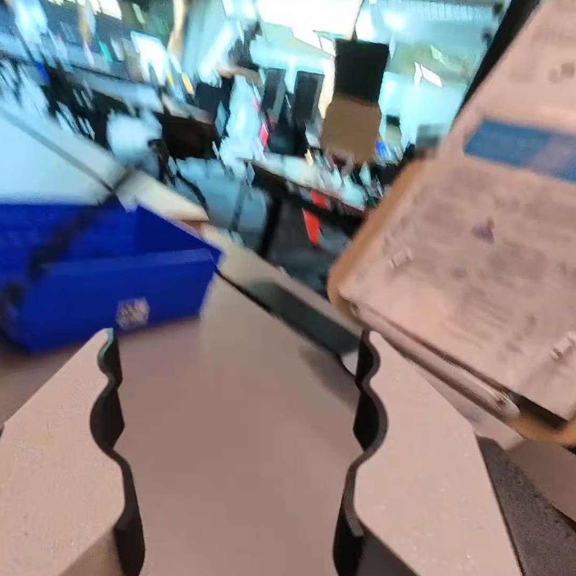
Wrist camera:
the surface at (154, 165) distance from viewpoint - 3762 millimeters
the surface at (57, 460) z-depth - 72 millimeters
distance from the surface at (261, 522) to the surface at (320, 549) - 53 millimeters
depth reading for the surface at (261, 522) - 331 millimeters
